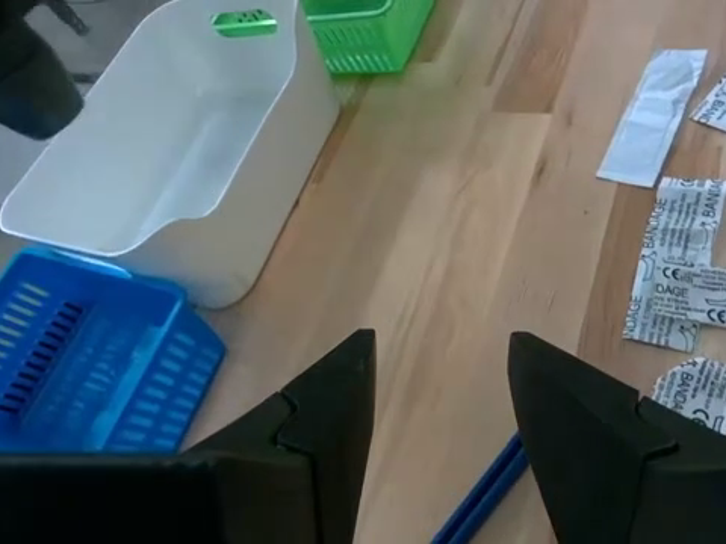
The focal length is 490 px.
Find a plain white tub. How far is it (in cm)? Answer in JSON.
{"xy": [260, 197], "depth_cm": 29.2}
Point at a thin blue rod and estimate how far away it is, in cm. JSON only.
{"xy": [484, 484], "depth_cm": 20.0}
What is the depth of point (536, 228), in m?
0.257
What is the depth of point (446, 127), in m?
0.313
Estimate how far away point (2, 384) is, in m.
0.303
